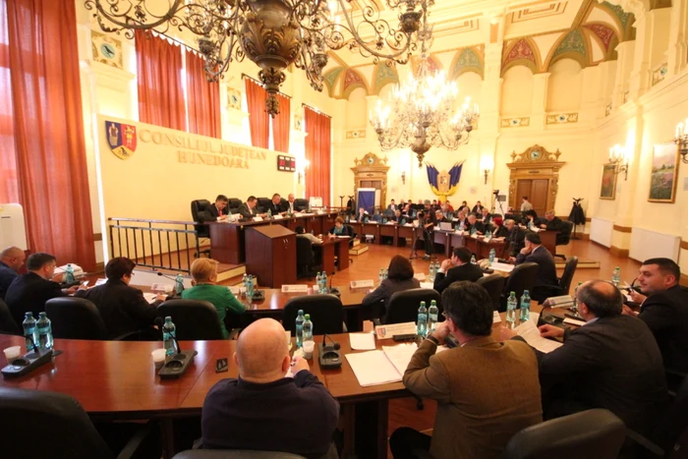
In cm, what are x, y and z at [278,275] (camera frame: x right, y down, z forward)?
(-111, 79, 546)

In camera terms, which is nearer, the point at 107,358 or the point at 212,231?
the point at 107,358

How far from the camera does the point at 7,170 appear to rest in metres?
4.68

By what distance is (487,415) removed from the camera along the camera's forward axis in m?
1.21

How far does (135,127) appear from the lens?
632 cm

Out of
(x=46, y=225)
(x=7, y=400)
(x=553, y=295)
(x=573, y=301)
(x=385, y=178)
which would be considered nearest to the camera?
(x=7, y=400)

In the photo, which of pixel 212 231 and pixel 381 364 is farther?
pixel 212 231

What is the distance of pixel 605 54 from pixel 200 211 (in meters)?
13.7

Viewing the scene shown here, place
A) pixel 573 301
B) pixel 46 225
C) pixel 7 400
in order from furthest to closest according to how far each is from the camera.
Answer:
1. pixel 46 225
2. pixel 573 301
3. pixel 7 400

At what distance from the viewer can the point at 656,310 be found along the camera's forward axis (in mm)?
2029

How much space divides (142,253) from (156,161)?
1951mm

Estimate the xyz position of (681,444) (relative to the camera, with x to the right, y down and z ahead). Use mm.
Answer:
(1401, 893, 1329)

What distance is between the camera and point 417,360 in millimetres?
1519

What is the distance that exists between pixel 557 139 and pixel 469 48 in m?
4.78

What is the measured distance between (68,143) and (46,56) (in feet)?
4.35

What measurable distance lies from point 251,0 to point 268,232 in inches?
154

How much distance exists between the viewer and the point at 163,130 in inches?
272

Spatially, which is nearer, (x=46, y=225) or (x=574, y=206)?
(x=46, y=225)

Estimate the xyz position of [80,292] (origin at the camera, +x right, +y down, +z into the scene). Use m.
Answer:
(-2.38, 0.57, 2.89)

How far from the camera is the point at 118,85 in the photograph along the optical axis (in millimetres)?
6141

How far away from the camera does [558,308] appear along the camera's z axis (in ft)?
9.23

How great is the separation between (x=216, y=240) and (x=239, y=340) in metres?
5.14

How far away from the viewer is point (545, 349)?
1972 millimetres
